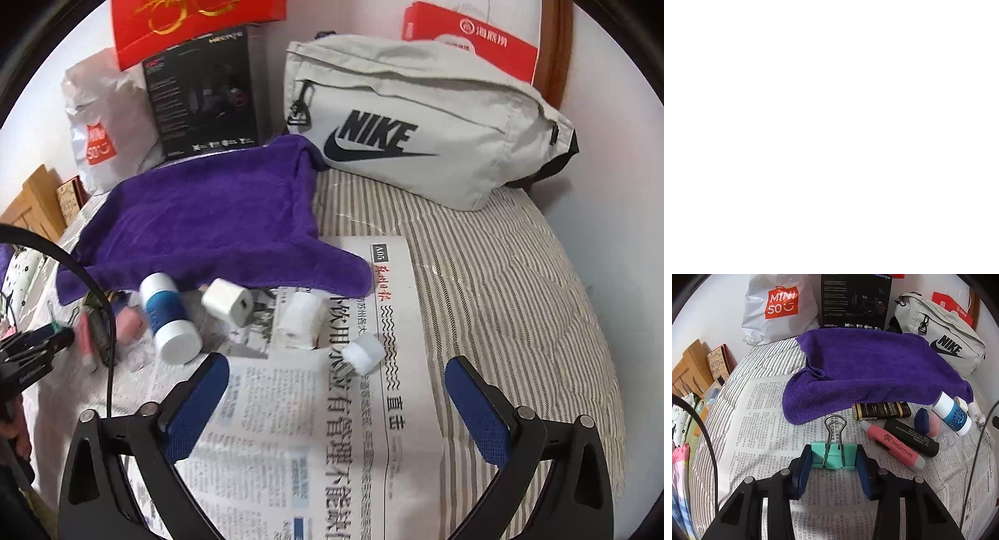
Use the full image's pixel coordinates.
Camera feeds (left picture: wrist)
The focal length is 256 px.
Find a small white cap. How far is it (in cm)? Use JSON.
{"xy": [364, 353], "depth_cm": 16.6}
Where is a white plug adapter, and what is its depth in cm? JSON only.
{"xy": [228, 300], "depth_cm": 17.4}
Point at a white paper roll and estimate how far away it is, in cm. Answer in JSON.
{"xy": [299, 317], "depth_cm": 16.9}
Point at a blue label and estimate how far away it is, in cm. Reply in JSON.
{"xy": [166, 315], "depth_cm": 15.6}
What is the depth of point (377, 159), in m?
0.279
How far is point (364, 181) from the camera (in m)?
0.316
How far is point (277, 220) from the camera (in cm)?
25.8
